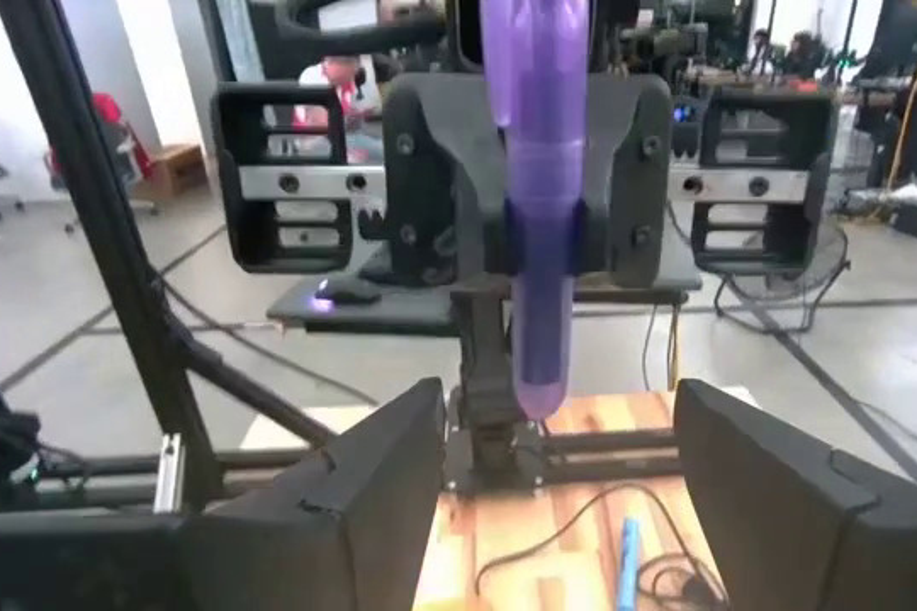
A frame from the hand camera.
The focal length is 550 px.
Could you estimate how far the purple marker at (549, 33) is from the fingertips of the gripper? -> About 66 millimetres.
